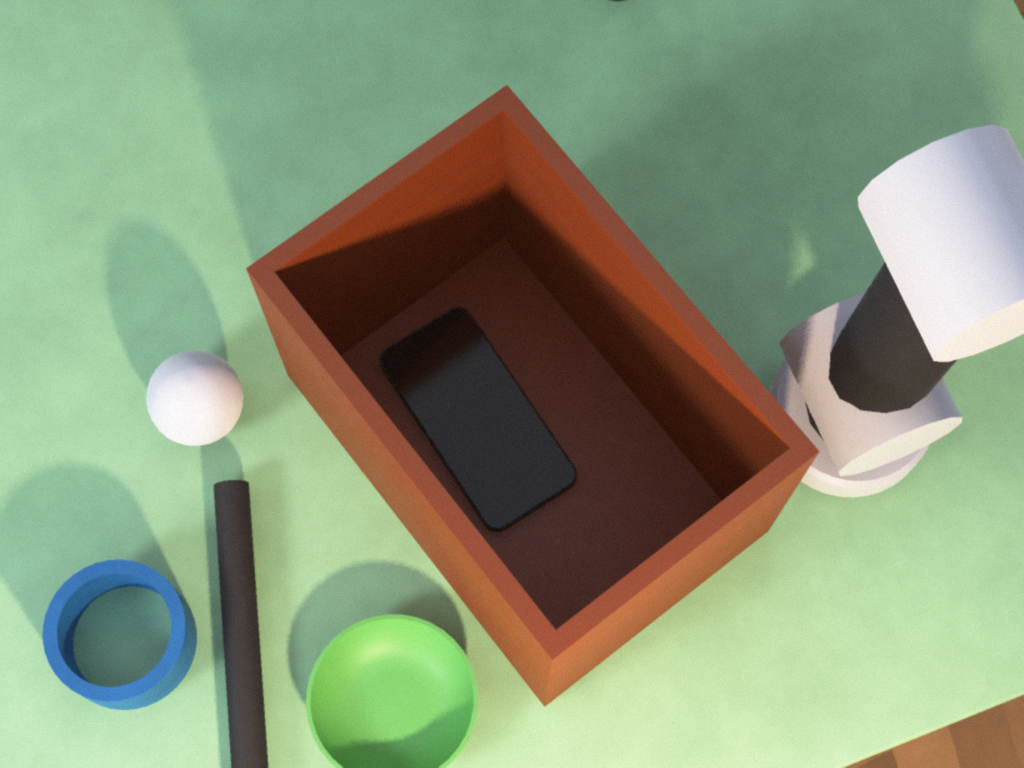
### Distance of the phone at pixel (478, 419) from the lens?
Around 1.29 meters.

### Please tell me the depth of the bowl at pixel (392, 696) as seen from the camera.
Looks like 1.24 meters.

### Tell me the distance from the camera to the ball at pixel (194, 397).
Its depth is about 1.24 meters.

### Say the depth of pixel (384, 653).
Looks like 1.25 meters.

